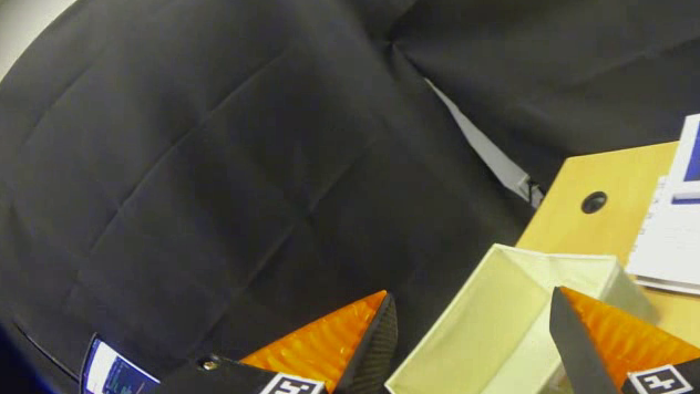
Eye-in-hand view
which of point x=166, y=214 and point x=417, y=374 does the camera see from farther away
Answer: point x=166, y=214
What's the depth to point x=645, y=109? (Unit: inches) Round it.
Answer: 19
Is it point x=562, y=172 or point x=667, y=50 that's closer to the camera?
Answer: point x=667, y=50
